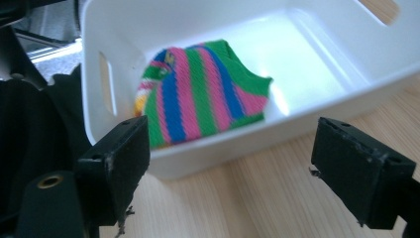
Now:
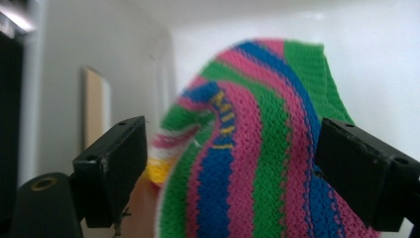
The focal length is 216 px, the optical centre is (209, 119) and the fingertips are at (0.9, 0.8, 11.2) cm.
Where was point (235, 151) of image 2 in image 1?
[177, 77]
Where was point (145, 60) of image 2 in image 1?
[130, 68]
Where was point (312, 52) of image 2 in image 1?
[218, 42]
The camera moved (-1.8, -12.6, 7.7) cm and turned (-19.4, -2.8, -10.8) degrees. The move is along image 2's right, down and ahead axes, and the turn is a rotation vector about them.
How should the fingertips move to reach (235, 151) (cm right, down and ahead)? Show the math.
Same point in image 1: (177, 77)
Lens distortion: small
Without the rotation = (177, 77) rotated by (19.4, 2.8, 10.8) degrees = (201, -12)
Shift in y = -12 - 151 = -163 px
Pixels from centre = -12 - 119 = -131 px
Depth = (focal length × move down - pixels from centre × move ahead) / shift = (216 × (-12.6) - (-131) × 7.7) / (-163) = (-2721.6 - (-1008.7)) / (-163) = -1712.9 / (-163) = 10.5 cm
Right of the camera = (x - centre x) × depth / focal length = (235 - 209) × 10.5 / 216 = 1.3 cm
Down from the camera = (y - centre y) × depth / focal length = (151 - 119) × 10.5 / 216 = 1.6 cm
From the fingertips = (right, down, depth) - fingertips = (1.3, 1.6, 10.5) - (0.9, 0.8, 11.2) = (0.4, 0.8, -0.7) cm
Would closing now pinch that exact spot? yes
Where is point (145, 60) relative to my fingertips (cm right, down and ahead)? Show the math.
Same point in image 1: (130, 68)
Lens distortion: small
Without the rotation = (130, 68) rotated by (19.4, 2.8, 10.8) degrees = (150, -34)
Shift in y = -34 - 60 = -94 px
Pixels from centre = -34 - 119 = -153 px
Depth = (focal length × move down - pixels from centre × move ahead) / shift = (216 × (-12.6) - (-153) × 7.7) / (-94) = (-2721.6 - (-1178.1)) / (-94) = -1543.5 / (-94) = 16.4 cm
Right of the camera = (x - centre x) × depth / focal length = (145 - 209) × 16.4 / 216 = -4.9 cm
Down from the camera = (y - centre y) × depth / focal length = (60 - 119) × 16.4 / 216 = -4.5 cm
From the fingertips = (right, down, depth) - fingertips = (-4.9, -4.5, 16.4) - (0.9, 0.8, 11.2) = (-5.8, -5.3, 5.2) cm
Would closing now pinch that exact spot? no
